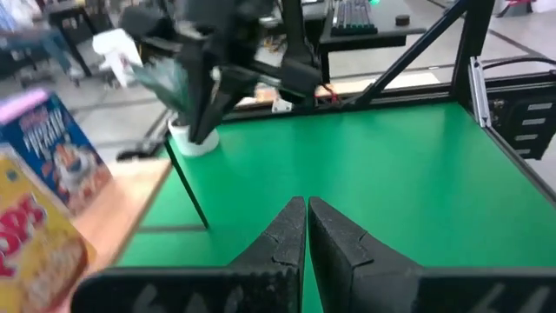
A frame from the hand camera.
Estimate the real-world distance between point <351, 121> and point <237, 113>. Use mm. About 300 mm apart.
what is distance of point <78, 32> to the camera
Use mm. I'd say 3828 mm.
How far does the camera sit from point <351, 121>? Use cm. The depth is 66.1 cm.
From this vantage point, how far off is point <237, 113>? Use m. It's 0.758 m away.
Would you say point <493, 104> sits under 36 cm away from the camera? no
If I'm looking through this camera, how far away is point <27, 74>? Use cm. Roughly 438.6 cm.
